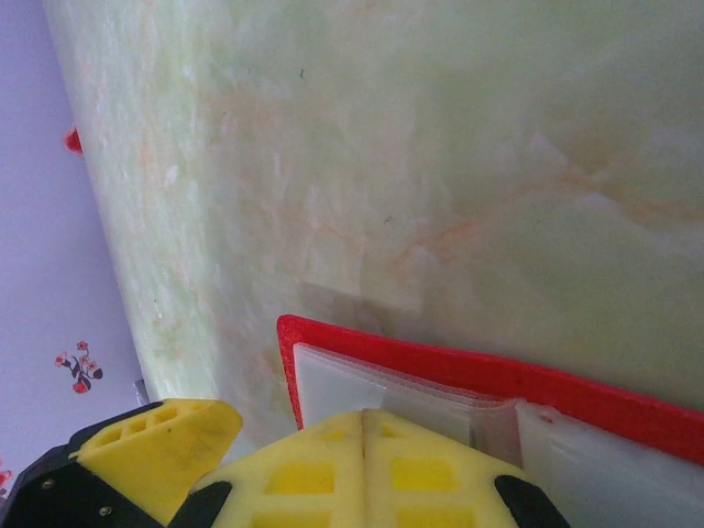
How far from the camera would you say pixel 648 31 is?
1.94 inches

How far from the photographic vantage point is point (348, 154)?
3.87 inches

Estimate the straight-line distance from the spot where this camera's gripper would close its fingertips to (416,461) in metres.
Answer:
0.024

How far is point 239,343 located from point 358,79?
137mm

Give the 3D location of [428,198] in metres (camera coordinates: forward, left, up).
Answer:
(0.082, -0.014, 0.013)

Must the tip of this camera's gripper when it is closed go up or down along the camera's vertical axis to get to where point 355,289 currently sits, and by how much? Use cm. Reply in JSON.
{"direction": "up", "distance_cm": 3.0}

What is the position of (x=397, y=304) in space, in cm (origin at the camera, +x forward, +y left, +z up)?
(9.8, -1.0, -0.9)

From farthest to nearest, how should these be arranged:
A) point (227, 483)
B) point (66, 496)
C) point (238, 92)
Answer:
point (66, 496) > point (238, 92) > point (227, 483)

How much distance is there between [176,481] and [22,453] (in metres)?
0.495

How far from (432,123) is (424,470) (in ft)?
0.198

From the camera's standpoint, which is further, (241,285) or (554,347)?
(241,285)

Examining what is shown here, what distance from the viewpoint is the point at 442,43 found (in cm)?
7.1

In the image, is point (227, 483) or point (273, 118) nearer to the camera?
point (227, 483)

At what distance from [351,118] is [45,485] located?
18.4cm

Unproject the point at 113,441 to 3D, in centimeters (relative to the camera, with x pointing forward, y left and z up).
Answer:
(18.4, 10.5, -7.7)

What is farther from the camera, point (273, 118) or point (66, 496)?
point (66, 496)

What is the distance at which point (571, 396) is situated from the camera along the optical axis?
0.065 meters

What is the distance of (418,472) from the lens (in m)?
0.072

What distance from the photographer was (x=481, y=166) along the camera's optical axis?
7.2cm

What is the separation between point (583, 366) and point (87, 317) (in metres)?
0.608

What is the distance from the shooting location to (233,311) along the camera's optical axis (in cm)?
18.7

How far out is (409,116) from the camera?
8.1cm

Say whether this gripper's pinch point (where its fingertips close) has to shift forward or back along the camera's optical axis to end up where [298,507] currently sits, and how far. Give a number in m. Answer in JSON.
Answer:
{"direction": "back", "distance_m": 0.034}

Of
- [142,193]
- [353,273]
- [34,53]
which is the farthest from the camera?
[34,53]

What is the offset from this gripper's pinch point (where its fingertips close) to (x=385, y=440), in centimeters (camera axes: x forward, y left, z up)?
(-1.7, -0.4, 0.5)

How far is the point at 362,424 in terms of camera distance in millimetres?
83

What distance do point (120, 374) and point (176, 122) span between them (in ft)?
1.660
